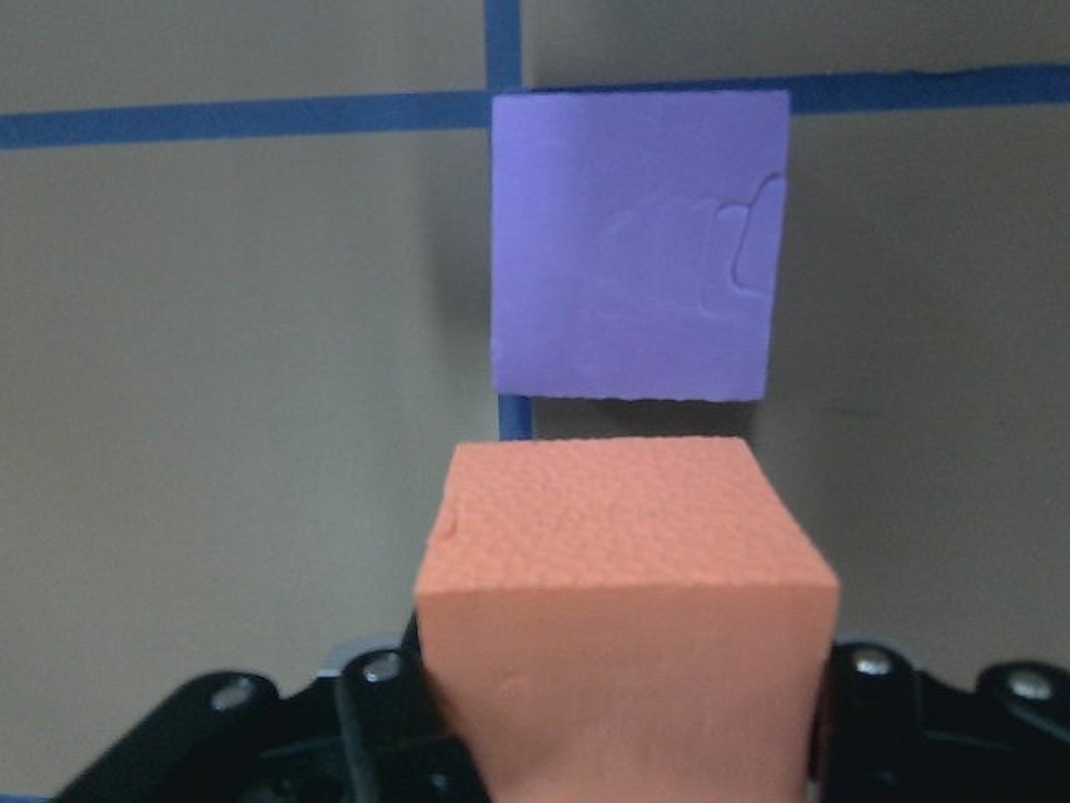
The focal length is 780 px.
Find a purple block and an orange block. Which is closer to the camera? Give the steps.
Purple block: at (641, 199), depth ≈ 15.4 cm
Orange block: at (626, 603), depth ≈ 10.7 cm
Depths: 10.7 < 15.4
Closer: orange block
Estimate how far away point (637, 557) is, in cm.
11.3
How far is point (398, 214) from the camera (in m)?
0.220
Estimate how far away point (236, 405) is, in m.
0.240
